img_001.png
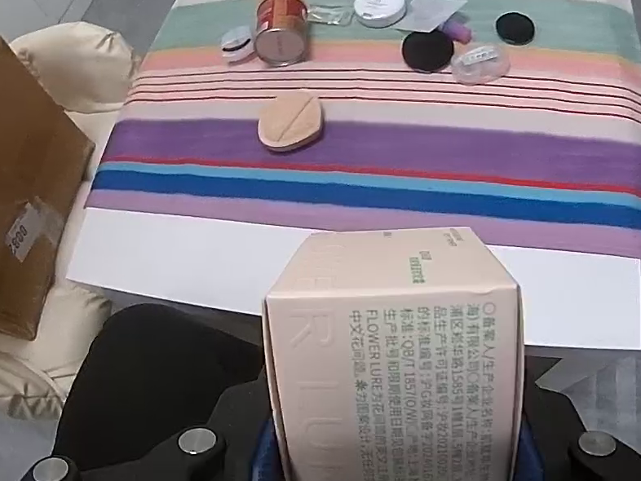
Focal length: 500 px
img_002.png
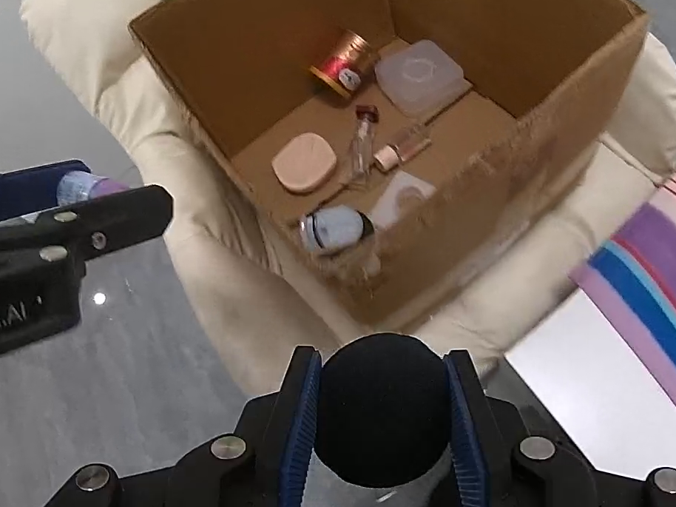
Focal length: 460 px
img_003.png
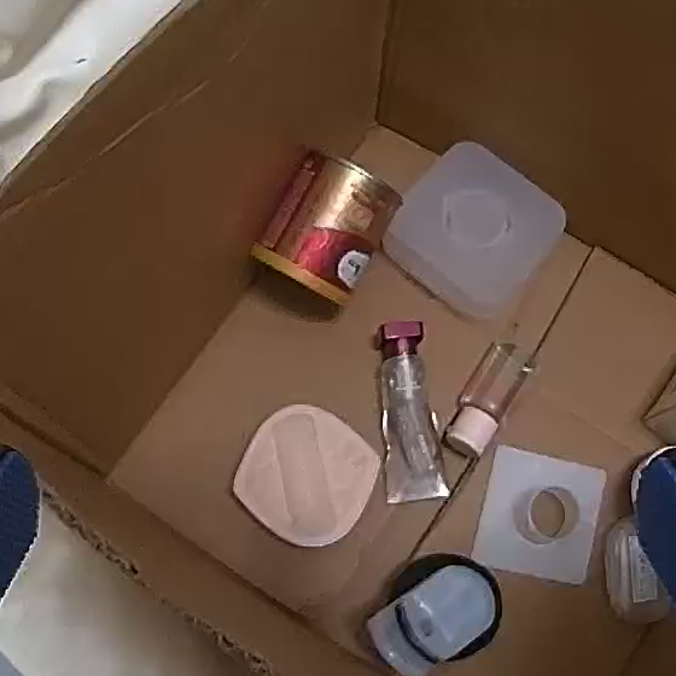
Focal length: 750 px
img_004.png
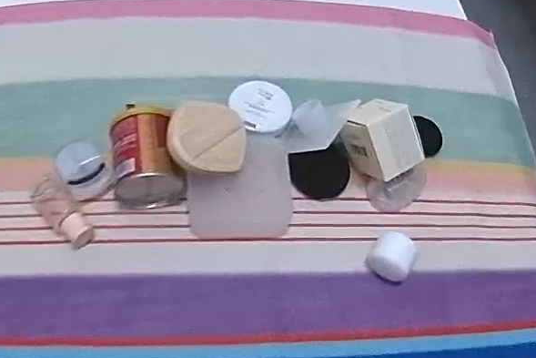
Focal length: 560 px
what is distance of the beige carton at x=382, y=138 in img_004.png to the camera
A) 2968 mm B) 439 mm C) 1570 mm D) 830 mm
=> B) 439 mm
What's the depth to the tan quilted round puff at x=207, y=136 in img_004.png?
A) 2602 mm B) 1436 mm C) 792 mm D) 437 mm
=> D) 437 mm
